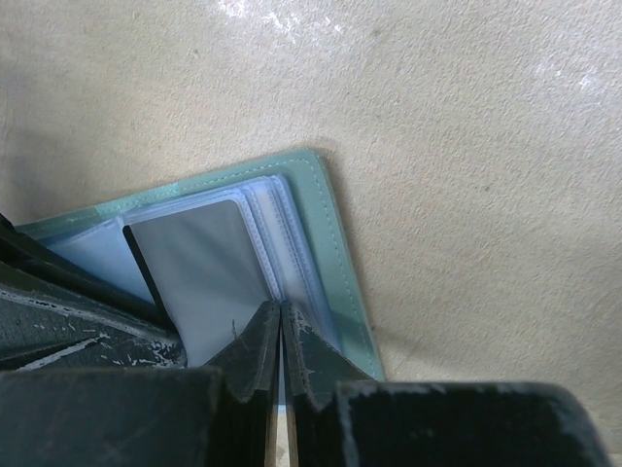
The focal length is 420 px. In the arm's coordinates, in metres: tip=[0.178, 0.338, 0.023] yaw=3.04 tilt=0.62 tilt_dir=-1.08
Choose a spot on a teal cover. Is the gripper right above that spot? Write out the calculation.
Teal cover: at (339, 263)
Where the gripper would land: (297, 296)
Gap right in the image: about 0.016 m
Gap up in the image: about 0.017 m
Image right, in the arm's axes = (cos(yaw), sin(yaw)) = (cos(3.04), sin(3.04)) = (-0.995, 0.101)
Image up, in the arm's axes = (-sin(yaw), cos(yaw)) = (-0.101, -0.995)
Move = gap right * image right + gap up * image up = 0.016 * (-0.995, 0.101) + 0.017 * (-0.101, -0.995) = (-0.018, -0.015) m
Target = tip + move = (0.178, 0.338) + (-0.018, -0.015) = (0.160, 0.323) m
Distance to move = sqrt((-0.018)^2 + (-0.015)^2) = 0.023 m
Lined up (within 0.02 m)? 0.023 >= 0.02, so no
